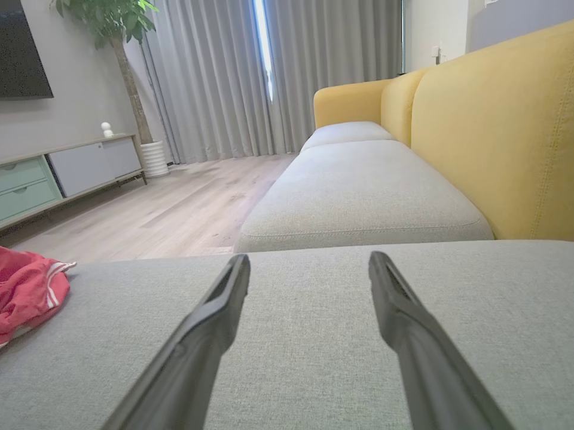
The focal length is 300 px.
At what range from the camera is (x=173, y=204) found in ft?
7.244

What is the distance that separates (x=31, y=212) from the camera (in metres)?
1.950

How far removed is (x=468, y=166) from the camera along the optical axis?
2.403ft

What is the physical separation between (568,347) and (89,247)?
1.933 m

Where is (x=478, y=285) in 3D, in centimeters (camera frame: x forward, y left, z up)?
(30.8, -21.2, -7.8)

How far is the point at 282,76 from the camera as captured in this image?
136.06 inches

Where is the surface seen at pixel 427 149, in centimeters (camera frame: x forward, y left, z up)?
(114.8, -55.4, 26.0)

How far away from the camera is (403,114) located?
155.3 cm

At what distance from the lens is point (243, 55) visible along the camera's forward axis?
11.336 ft

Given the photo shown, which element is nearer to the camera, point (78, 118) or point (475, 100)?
point (475, 100)

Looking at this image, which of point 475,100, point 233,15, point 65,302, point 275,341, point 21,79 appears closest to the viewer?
point 275,341

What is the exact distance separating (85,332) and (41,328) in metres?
0.069

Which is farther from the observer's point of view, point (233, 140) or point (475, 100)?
point (233, 140)

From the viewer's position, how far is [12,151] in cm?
217.7

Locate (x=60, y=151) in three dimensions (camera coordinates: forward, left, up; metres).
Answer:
(2.141, 1.566, 0.439)

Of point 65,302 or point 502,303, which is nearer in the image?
point 502,303

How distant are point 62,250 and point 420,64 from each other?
9.250ft

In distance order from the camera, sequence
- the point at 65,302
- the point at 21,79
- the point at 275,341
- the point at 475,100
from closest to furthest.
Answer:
the point at 275,341 < the point at 65,302 < the point at 475,100 < the point at 21,79

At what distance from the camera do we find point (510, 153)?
21.13 inches

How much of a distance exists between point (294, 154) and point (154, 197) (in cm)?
164.8

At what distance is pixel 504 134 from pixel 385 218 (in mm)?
285

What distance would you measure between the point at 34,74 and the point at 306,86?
2.416m

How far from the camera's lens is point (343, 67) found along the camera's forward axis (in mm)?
3305
